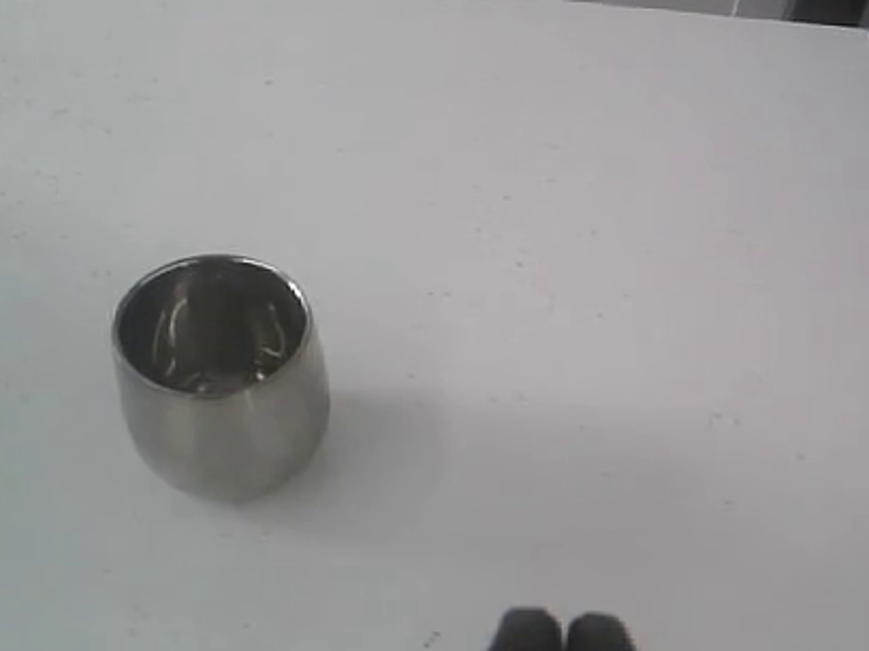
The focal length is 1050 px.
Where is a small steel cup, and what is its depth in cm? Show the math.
Pixel: (191, 351)
Edge pixels: (197, 256), (245, 497)
Size in pixels = √((245 - 197)² + (497 - 256)²) = 246 px
Physical size ≈ 9.2 cm
Distance from the camera = focal length × physical size / size in pixels = 1050 × 9.2 / 246 = 39.3 cm
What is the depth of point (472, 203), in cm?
53.8
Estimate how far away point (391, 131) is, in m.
0.56
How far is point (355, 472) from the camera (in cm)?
43.4
